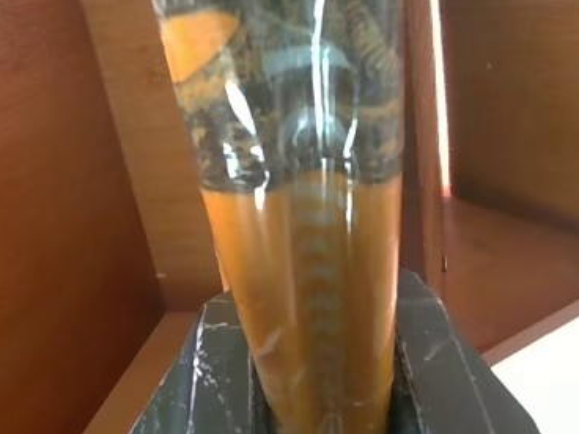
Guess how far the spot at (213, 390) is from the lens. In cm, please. 6.7 cm.
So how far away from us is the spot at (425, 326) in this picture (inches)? 3.0 in.
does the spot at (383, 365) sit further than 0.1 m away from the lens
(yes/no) No.
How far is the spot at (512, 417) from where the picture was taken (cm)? 6.5 cm.
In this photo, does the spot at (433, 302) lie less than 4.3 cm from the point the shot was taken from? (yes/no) No.
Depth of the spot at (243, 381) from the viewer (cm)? 6.8 cm.
